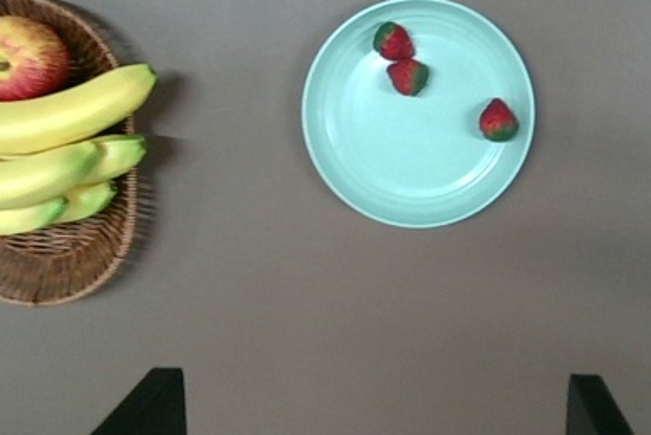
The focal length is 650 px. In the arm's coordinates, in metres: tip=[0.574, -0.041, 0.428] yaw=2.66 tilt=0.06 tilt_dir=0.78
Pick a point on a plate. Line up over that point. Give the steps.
Plate: at (413, 167)
Going straight down, the gripper lands at: (415, 168)
Gap right in the image ≈ -0.001 m
Gap up in the image ≈ 0.000 m
Image right, in the arm's axes = (cos(yaw), sin(yaw)) = (cos(2.66), sin(2.66)) = (-0.886, 0.463)
Image up, in the arm's axes = (-sin(yaw), cos(yaw)) = (-0.463, -0.886)
Move = gap right × image right + gap up × image up = -0.001 × (-0.886, 0.463) + 0.000 × (-0.463, -0.886) = (0.001, 0.000) m
Goal = tip + move = (0.574, -0.041) + (0.001, 0.000) = (0.575, -0.041) m
Distance to move = √(0.001² + 0.000²) = 0.001 m
Lined up before moving (within 0.02 m)? 0.001 < 0.02, so yes
